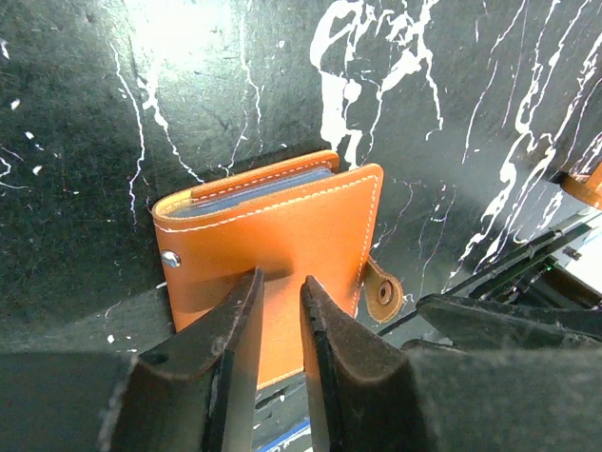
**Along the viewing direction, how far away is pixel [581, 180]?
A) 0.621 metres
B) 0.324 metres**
B

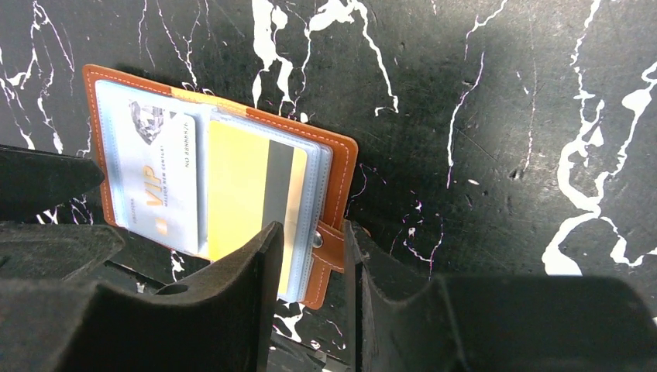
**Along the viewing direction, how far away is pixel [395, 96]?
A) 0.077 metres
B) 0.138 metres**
B

